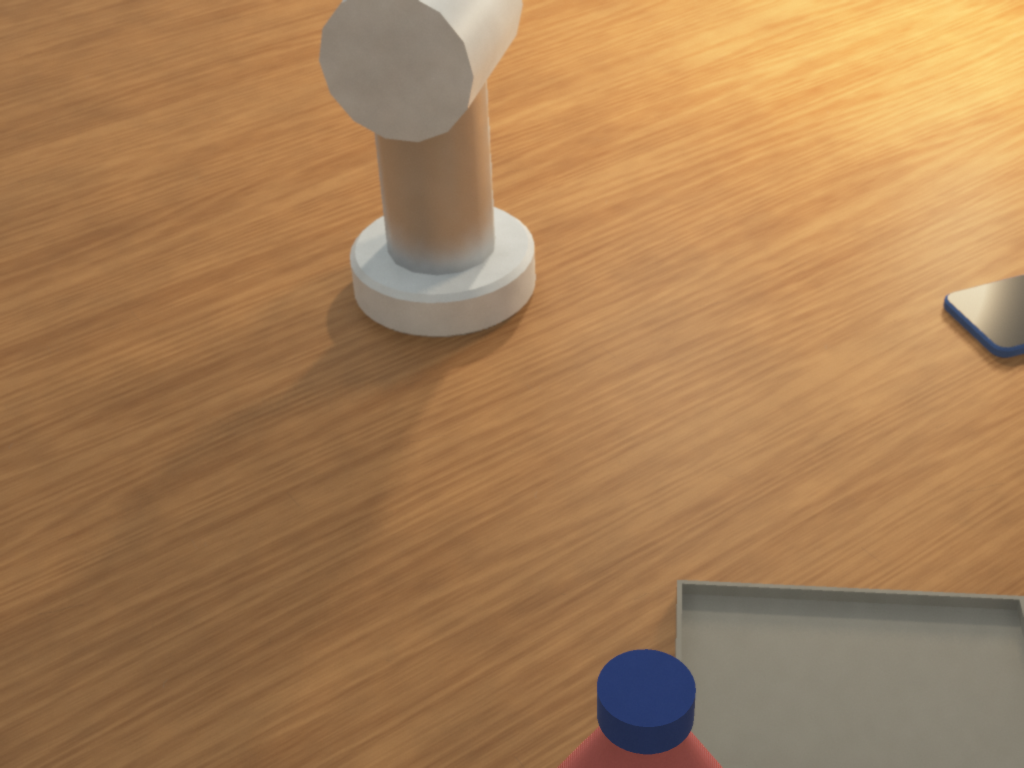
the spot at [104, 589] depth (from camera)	77.4 cm
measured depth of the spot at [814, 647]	71.8 cm
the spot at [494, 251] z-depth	96.2 cm
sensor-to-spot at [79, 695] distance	71.6 cm
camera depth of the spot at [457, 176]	90.0 cm
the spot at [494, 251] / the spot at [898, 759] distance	44.6 cm
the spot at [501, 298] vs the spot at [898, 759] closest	the spot at [898, 759]
